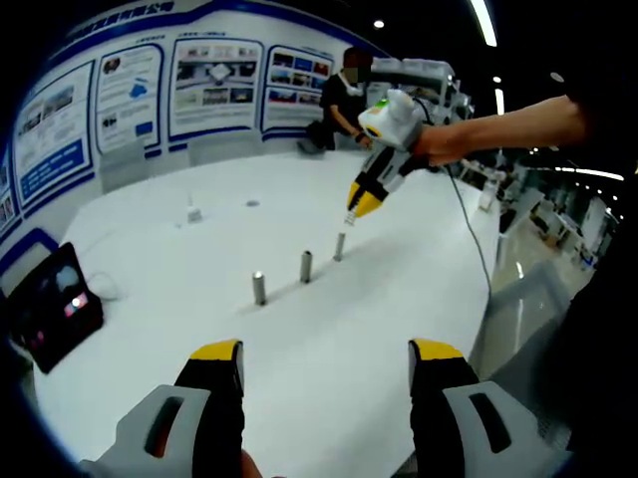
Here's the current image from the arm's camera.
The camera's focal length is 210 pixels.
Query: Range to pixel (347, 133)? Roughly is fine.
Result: 147cm.
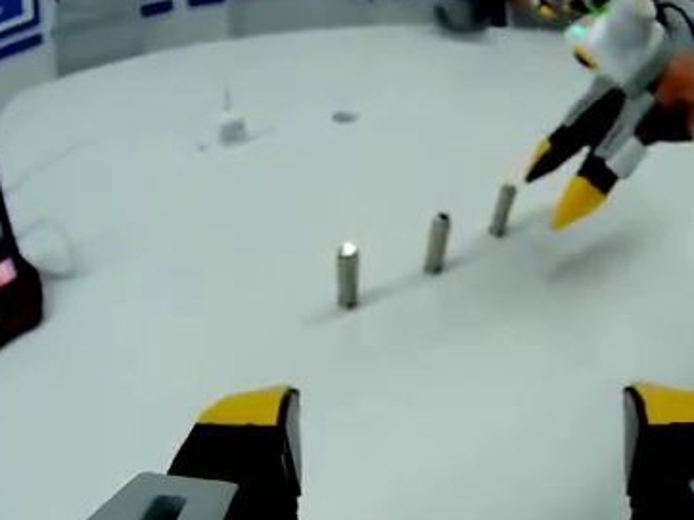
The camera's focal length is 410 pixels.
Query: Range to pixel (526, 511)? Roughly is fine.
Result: 19cm.
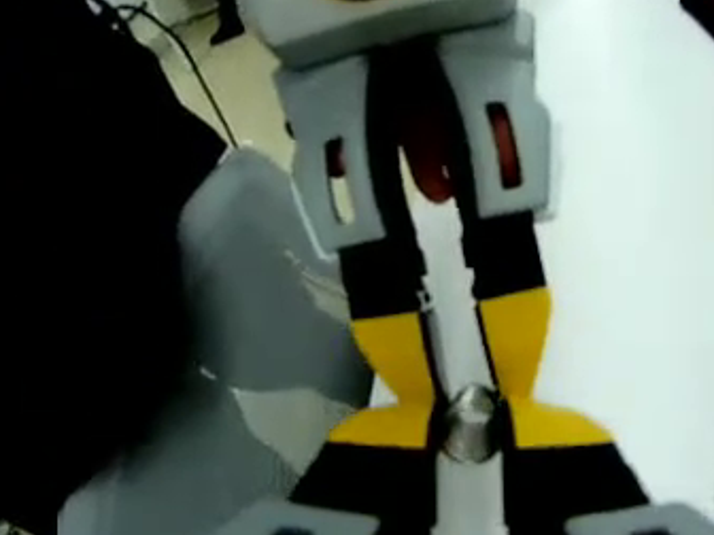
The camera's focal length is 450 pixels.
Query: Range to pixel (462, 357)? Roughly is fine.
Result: 31cm.
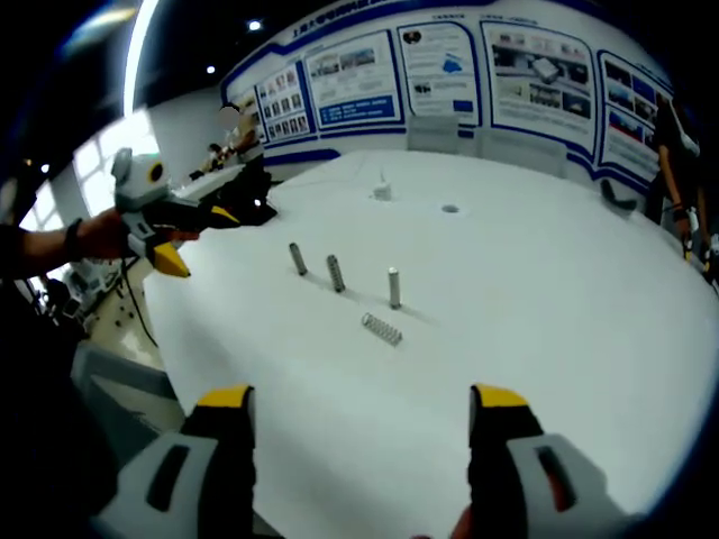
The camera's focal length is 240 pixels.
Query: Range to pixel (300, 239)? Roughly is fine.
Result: 47cm.
